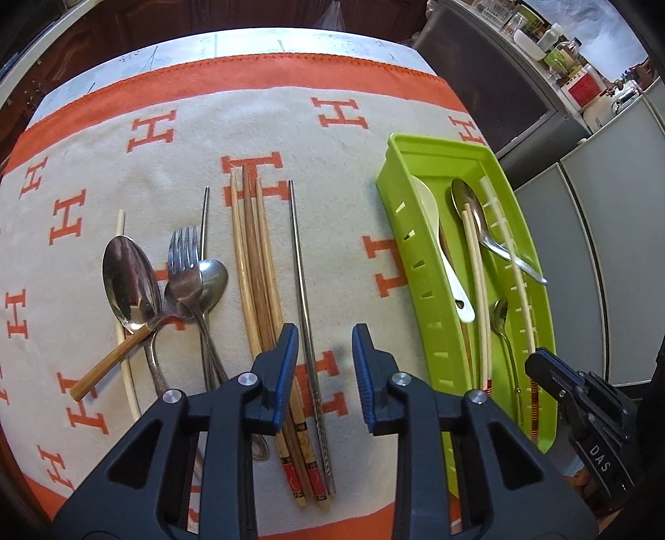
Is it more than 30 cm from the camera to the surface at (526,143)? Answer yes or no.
Yes.
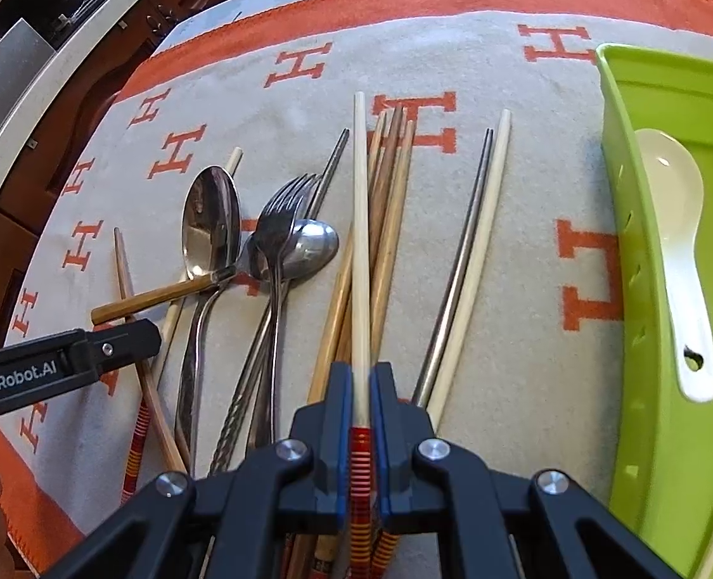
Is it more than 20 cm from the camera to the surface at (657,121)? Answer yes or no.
No.
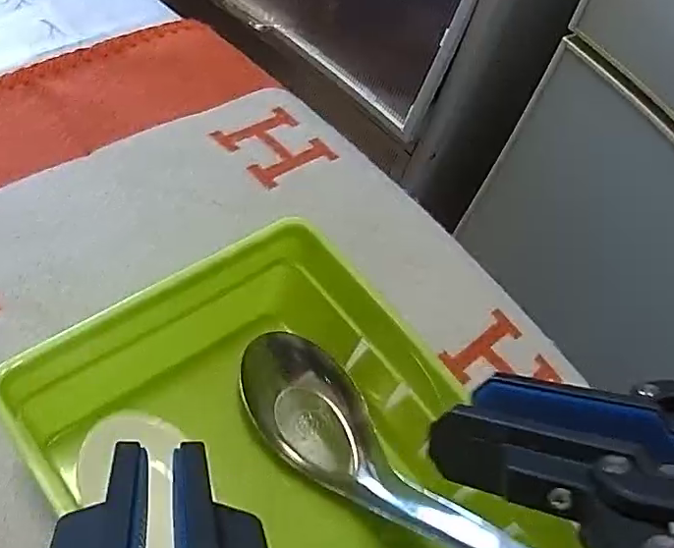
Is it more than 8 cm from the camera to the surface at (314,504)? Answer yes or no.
Yes.
